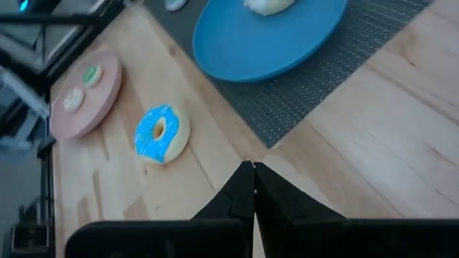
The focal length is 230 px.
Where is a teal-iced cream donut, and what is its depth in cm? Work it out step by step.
Location: (161, 135)
Opposite edges: (150, 160), (173, 107)
Size in pixels = √((173 - 150)² + (160 - 107)²) = 58 px
Real size ≈ 7.2 cm
Distance from the camera = focal length · real size / size in pixels = 230 · 7.2 / 58 = 28.6 cm
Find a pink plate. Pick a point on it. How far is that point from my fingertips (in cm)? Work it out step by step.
Where the fingertips would meet: pixel (252, 170), depth ≈ 10.9 cm
Pink plate: pixel (72, 122), depth ≈ 45.7 cm
Ahead = object depth - fingertip depth = 45.7 - 10.9 = 34.8 cm
Right of the fingertips ≈ -32.1 cm
Down from the fingertips ≈ -3.4 cm
Total distance = √(ahead² + right² + down²) = √(34.8² + (-32.1)² + (-3.4)²) = 47.5 cm
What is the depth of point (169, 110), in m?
0.30
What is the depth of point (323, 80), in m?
0.24
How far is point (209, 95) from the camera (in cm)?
31.6
